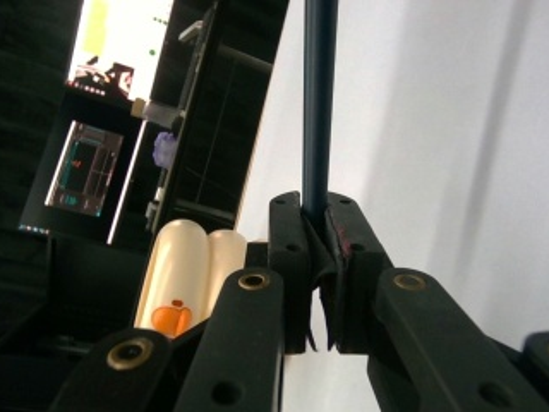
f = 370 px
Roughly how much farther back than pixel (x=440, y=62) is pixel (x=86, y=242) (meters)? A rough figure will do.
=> 1.4
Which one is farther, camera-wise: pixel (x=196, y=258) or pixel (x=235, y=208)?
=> pixel (x=235, y=208)
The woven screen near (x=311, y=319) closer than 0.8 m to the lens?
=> not in view
